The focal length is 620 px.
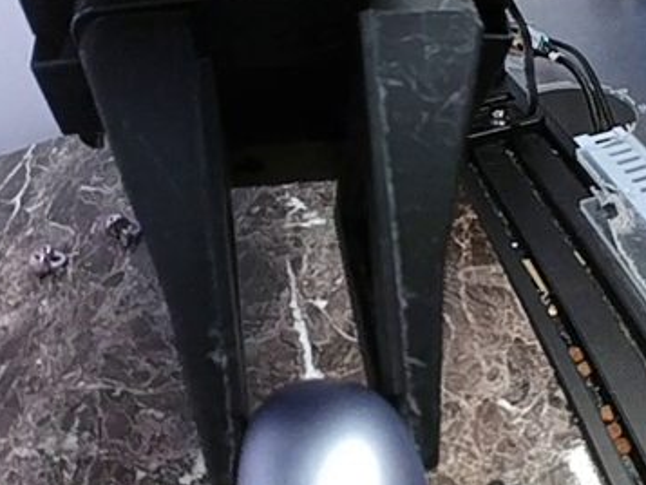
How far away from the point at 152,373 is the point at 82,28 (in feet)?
0.869

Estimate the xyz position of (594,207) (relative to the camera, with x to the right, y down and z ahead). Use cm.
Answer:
(16.0, -1.9, 34.3)

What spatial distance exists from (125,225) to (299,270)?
6.32 inches

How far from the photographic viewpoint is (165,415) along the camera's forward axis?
0.304 m

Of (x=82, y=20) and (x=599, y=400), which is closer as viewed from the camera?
(x=82, y=20)

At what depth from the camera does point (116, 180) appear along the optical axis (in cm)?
52.5

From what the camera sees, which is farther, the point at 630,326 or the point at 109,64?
the point at 630,326

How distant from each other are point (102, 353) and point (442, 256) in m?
0.304

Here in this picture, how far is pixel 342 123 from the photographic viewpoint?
0.130m

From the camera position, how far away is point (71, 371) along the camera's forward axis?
34.4 cm

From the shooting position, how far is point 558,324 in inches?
11.76

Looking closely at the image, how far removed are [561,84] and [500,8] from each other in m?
0.385

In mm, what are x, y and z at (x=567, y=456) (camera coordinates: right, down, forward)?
(100, 90, 233)

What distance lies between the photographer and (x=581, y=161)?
38.0cm

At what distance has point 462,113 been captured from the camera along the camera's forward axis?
0.096 metres

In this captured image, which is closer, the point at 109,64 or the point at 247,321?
the point at 109,64

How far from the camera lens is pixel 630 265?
0.967 feet

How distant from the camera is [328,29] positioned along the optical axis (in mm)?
104

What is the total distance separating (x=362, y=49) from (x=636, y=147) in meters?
0.348

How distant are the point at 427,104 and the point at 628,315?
237mm

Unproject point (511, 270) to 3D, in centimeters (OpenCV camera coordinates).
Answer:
(10.1, 1.6, 32.5)

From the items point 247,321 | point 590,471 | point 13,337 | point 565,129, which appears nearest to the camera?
point 590,471

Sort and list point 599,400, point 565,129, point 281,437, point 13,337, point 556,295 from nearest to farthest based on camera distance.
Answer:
point 281,437 → point 599,400 → point 556,295 → point 13,337 → point 565,129
